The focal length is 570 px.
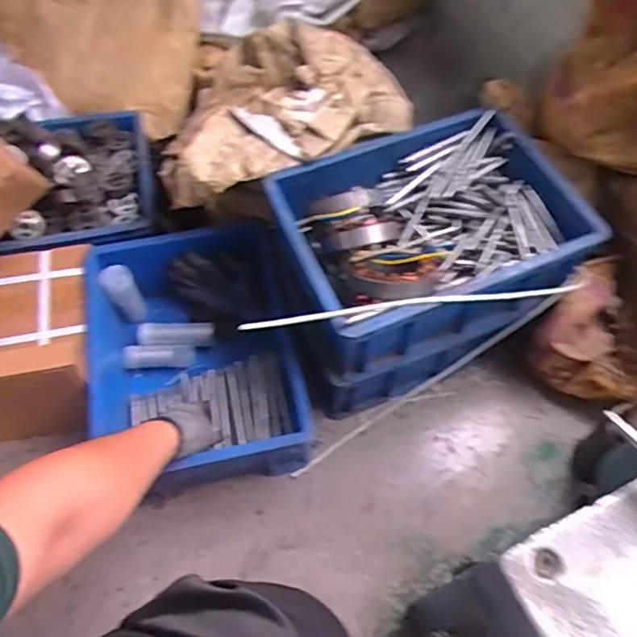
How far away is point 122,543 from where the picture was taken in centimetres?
84.0

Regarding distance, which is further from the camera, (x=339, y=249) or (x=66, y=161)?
(x=66, y=161)

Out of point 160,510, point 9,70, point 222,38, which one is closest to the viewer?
point 160,510

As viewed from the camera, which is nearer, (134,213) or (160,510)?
(160,510)

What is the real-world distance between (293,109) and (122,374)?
521mm

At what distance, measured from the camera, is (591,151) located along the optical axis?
2.947 feet

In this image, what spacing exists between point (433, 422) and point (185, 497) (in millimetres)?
413

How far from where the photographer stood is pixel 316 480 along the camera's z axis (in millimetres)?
876

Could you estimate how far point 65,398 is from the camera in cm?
83.4

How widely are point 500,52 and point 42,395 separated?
1.215 m

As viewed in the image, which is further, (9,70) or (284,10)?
(284,10)

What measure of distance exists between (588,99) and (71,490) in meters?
0.864

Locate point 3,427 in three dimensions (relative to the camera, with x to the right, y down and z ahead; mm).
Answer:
(-483, 168, 874)

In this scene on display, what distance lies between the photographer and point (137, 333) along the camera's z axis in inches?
38.41

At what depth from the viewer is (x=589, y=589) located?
0.406 metres

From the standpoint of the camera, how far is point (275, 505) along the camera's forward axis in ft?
2.824

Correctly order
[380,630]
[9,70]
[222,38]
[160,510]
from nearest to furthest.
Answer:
[380,630], [160,510], [9,70], [222,38]

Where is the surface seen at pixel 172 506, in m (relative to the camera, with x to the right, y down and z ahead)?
(-0.222, 0.287, 0.869)

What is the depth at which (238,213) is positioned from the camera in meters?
0.937

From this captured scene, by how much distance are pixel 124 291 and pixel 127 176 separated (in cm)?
22.7

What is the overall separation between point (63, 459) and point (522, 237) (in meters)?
0.671

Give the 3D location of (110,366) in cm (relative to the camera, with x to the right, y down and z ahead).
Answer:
(-34.4, 7.9, 94.3)

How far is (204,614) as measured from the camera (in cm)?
36.5
